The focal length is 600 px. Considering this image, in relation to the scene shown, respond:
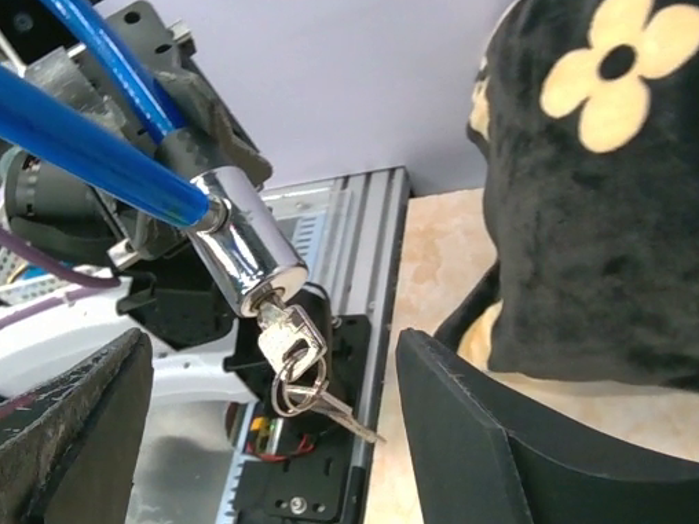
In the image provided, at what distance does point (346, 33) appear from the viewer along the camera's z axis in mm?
595

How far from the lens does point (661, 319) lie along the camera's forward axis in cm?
40.1

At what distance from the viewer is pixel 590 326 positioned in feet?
1.373

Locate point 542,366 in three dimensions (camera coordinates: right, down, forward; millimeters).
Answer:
(144, 79, 464)

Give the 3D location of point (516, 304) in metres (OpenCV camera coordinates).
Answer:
(0.124, 0.032, 0.459)

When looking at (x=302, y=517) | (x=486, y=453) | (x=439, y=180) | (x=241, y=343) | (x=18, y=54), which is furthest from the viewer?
(x=439, y=180)

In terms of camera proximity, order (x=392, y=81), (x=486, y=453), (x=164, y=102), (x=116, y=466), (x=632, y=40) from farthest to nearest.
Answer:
(x=392, y=81)
(x=632, y=40)
(x=164, y=102)
(x=116, y=466)
(x=486, y=453)

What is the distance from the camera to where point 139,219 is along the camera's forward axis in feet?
0.681

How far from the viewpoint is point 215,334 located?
39.6 centimetres

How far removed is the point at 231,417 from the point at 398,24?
16.41 inches

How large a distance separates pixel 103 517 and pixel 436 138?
627mm

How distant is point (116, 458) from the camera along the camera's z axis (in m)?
0.110

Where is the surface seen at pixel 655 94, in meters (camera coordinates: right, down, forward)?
(0.182, -0.101, 0.372)

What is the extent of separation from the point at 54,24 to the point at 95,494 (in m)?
0.245

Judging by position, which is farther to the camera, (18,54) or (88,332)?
(88,332)

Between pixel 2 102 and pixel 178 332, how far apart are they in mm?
298

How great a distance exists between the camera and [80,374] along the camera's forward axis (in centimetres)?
10.4

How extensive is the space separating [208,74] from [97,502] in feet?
2.010

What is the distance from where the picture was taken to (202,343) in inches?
16.10

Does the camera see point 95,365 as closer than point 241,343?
Yes

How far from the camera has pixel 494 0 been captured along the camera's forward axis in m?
0.548

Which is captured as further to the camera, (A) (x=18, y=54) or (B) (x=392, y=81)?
(B) (x=392, y=81)

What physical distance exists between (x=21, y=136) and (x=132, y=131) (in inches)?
2.56
